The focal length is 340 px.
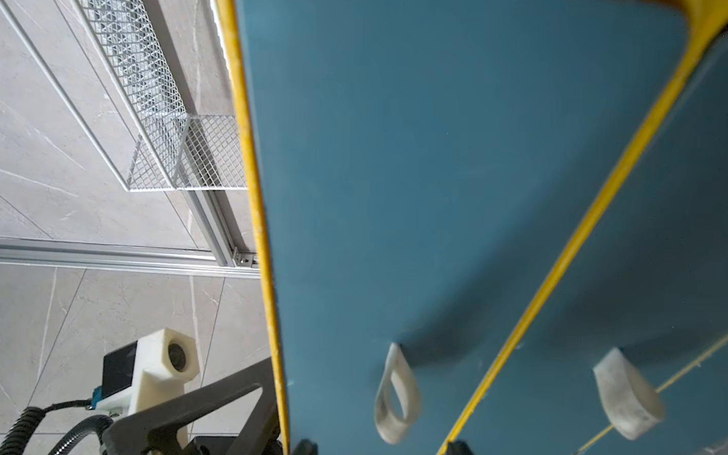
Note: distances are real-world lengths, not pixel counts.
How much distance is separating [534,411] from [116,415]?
0.785ft

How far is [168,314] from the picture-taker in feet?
2.13

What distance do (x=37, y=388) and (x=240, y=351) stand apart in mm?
314

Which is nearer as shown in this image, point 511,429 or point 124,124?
point 511,429

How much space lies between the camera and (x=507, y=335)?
0.10 metres

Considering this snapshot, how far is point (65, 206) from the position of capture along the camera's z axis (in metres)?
0.60

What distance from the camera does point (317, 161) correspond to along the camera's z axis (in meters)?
0.07

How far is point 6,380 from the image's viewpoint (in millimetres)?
576

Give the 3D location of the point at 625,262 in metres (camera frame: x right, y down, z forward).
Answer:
(0.067, 0.008, 0.083)

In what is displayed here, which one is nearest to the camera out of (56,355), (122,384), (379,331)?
(379,331)

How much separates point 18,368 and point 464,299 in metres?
0.80

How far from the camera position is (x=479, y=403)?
0.409 ft

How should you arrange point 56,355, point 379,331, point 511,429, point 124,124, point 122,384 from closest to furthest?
point 379,331 → point 511,429 → point 122,384 → point 124,124 → point 56,355

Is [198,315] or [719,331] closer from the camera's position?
[719,331]

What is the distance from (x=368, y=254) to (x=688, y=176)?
67mm

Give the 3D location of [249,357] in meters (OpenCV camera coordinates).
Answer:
(-0.205, 0.220, 0.617)

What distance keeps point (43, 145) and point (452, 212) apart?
62.3 cm

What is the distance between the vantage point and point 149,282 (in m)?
0.68

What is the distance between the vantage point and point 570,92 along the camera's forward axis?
0.06 meters

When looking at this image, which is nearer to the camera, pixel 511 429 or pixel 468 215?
pixel 468 215

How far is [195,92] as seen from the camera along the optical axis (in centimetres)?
41.2

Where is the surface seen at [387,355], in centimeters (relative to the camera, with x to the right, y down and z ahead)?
(0.8, 3.8, 10.6)

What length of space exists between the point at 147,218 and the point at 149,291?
14.4 centimetres
